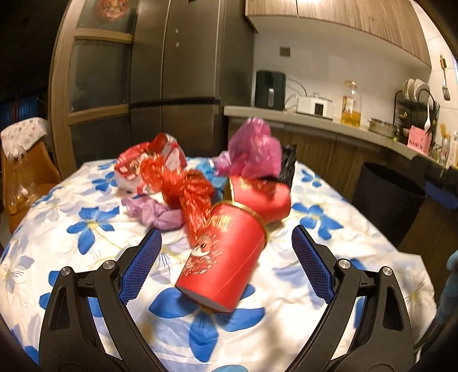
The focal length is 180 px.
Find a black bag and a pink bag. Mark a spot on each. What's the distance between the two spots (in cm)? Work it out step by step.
Black bag: at (287, 163), depth ~ 28.9 cm
Pink bag: at (254, 149), depth ~ 22.1 cm
Gap across the image ~ 7.1 cm
Depth gap = 28.9 - 22.1 = 6.8 cm
Distance = sqrt(gap across the image**2 + depth gap**2) = sqrt(7.1**2 + 6.8**2) = 9.8 cm
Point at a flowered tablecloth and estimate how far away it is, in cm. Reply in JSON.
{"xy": [85, 234], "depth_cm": 17.6}
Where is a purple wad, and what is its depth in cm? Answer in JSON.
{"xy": [154, 211], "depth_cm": 20.6}
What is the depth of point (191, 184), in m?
0.230
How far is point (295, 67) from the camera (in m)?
1.119
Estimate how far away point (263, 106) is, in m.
1.109
